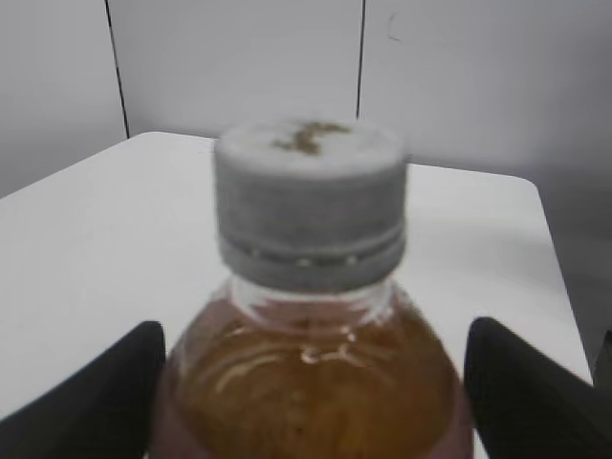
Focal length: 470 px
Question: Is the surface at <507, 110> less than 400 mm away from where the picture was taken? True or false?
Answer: False

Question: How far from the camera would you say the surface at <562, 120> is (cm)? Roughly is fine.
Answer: The camera is 54 cm from the surface at <562, 120>.

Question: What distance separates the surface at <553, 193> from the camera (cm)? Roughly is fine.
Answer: Somewhere near 58 cm.

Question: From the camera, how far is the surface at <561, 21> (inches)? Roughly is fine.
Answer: Roughly 20 in.

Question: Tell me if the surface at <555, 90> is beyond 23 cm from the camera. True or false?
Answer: True

